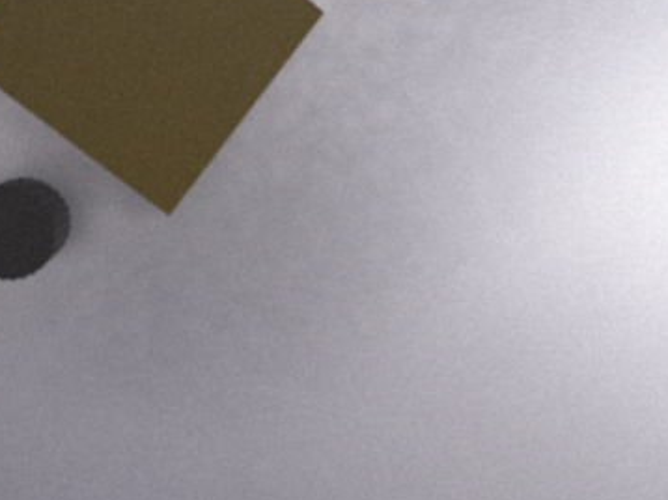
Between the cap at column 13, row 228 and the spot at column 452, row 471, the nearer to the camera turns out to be the cap at column 13, row 228.
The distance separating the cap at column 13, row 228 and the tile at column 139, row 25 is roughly 2.1 in.
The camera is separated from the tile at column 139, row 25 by 7.2 in.
